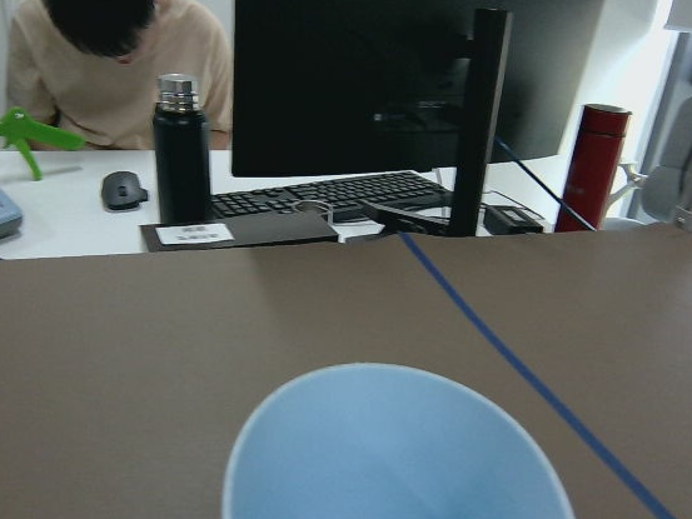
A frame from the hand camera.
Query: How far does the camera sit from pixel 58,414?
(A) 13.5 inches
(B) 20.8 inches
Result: (A)
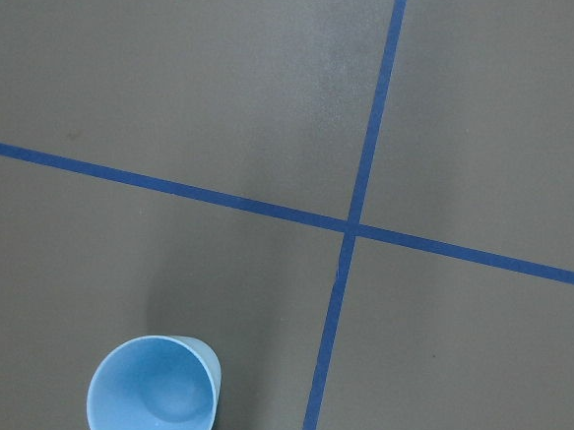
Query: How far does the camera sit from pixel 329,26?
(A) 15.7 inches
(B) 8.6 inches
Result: (A)
